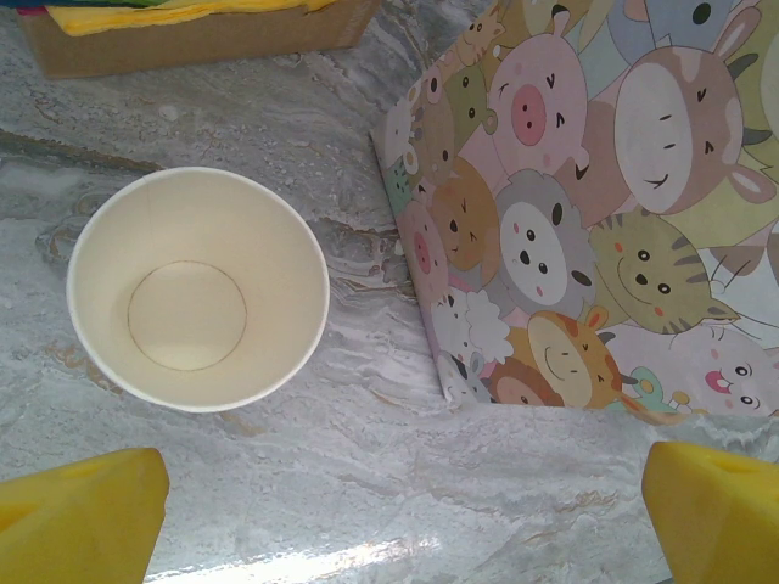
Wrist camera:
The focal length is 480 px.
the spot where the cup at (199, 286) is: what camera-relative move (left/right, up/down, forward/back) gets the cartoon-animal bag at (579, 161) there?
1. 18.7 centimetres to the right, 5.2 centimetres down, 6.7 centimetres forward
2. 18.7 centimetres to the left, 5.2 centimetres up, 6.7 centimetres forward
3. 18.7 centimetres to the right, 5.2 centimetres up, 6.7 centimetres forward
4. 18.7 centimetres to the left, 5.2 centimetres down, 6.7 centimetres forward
4. 18.7 centimetres to the left, 5.2 centimetres down, 6.7 centimetres forward

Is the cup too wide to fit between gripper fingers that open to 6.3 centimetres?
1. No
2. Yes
2. Yes

